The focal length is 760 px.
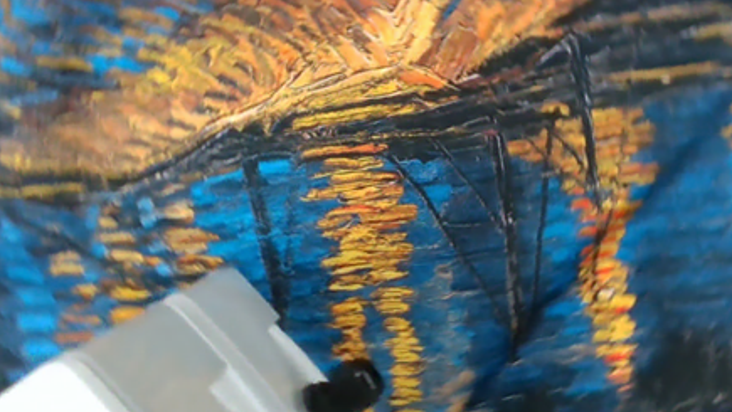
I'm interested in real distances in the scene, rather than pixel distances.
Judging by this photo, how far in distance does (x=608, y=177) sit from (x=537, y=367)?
12.9cm

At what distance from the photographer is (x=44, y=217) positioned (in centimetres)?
42.9

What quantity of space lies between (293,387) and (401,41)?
0.695ft

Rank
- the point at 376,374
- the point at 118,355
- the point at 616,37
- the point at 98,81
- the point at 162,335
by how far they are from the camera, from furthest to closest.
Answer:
the point at 98,81 > the point at 616,37 > the point at 376,374 > the point at 162,335 > the point at 118,355

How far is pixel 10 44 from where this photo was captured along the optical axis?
0.415 m

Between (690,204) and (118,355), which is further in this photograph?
(690,204)

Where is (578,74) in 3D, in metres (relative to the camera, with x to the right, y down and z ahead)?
(0.131, -0.082, 0.393)

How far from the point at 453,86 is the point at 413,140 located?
0.041 m

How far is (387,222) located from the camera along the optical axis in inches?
16.37

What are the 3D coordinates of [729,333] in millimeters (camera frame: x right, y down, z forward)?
(229, 80, 393)

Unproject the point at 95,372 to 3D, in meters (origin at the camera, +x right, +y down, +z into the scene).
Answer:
(-0.092, 0.057, 0.242)

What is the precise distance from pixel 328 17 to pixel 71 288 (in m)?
0.233

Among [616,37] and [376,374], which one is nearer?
[376,374]

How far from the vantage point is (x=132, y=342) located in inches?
10.89

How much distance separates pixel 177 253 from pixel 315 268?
8.7cm

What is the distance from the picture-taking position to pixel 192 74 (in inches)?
16.43

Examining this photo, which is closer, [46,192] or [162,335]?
[162,335]

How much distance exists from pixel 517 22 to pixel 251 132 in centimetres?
17.6

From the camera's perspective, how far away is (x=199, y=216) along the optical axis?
427 mm

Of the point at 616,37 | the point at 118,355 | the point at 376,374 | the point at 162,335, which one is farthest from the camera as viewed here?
the point at 616,37

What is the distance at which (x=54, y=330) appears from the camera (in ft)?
1.442

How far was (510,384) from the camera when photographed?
0.415 metres

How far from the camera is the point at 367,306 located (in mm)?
423
